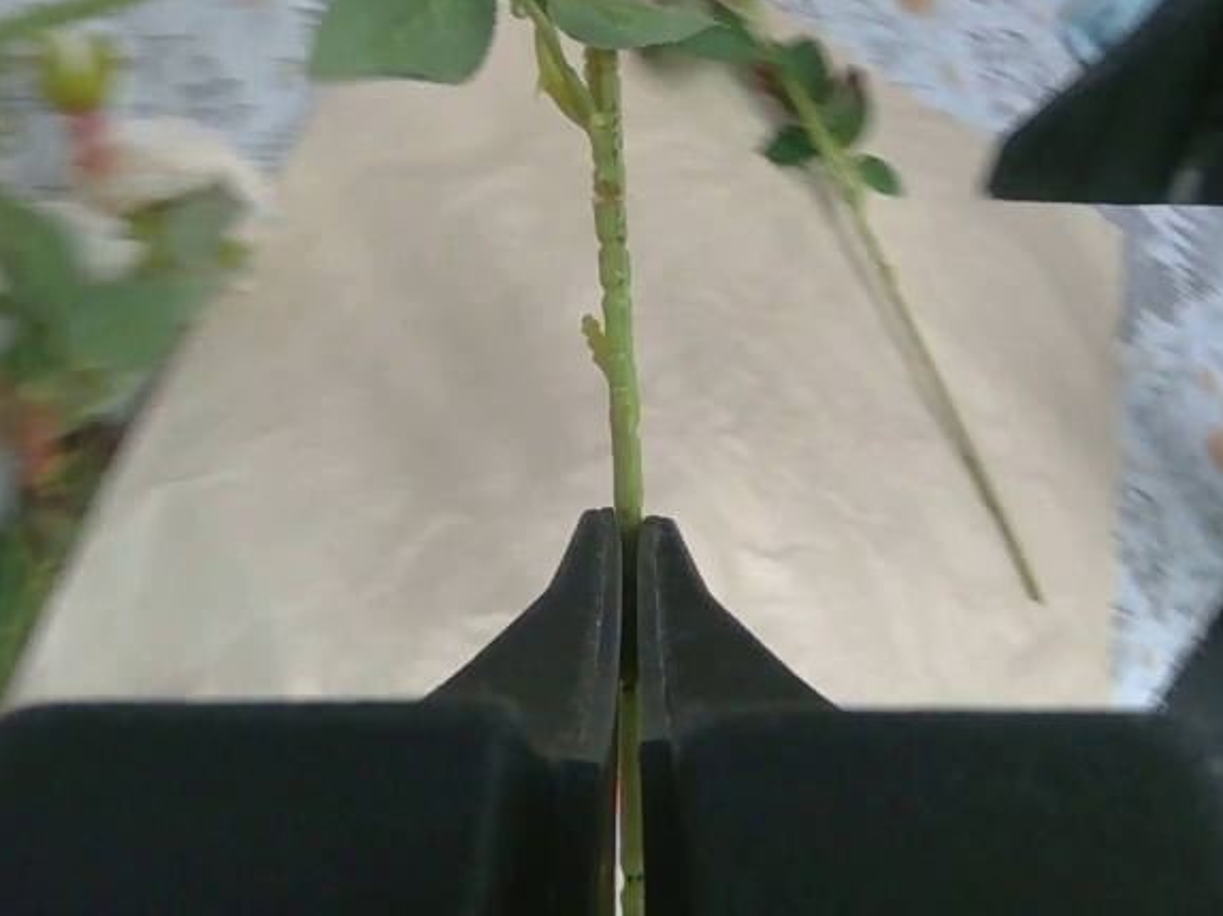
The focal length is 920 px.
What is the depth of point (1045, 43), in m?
0.72
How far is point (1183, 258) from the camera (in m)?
0.72
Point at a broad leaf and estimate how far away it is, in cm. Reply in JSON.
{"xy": [410, 15], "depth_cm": 17.9}
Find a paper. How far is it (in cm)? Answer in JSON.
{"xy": [361, 478], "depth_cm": 38.7}
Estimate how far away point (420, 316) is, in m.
0.42
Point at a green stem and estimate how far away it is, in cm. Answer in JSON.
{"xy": [842, 171], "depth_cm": 54.5}
